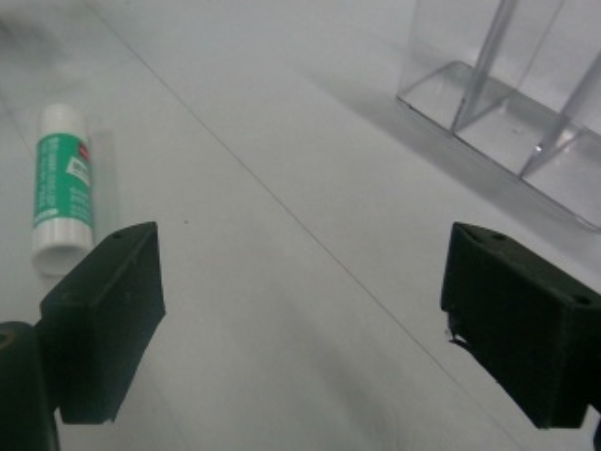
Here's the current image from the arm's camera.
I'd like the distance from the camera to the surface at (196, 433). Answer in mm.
145 mm
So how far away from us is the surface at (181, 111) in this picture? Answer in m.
0.244 m
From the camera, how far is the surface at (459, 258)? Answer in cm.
9.6 cm
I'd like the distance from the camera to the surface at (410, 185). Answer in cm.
21.1 cm
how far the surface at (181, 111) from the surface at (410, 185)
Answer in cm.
14.1 cm
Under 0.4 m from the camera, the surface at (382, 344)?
Yes
